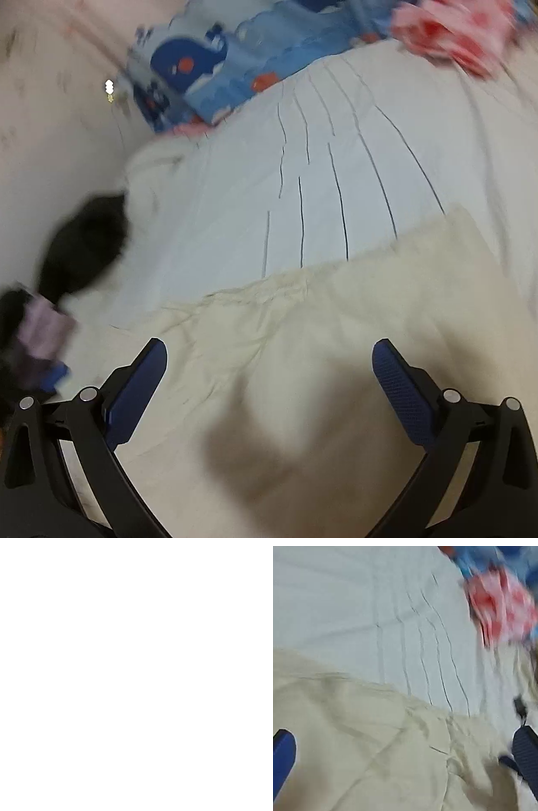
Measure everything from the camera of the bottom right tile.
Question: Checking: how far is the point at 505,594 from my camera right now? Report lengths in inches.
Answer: I'd estimate 41.0 in.

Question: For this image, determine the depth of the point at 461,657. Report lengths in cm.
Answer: It's roughly 65.8 cm from the lens.

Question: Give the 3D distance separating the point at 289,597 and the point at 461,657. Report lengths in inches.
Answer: Straight line: 17.4 in.

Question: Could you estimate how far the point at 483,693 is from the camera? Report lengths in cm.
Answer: 63.5 cm or so.

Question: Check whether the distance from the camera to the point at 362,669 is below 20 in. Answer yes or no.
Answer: yes

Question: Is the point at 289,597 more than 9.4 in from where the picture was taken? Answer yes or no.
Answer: yes

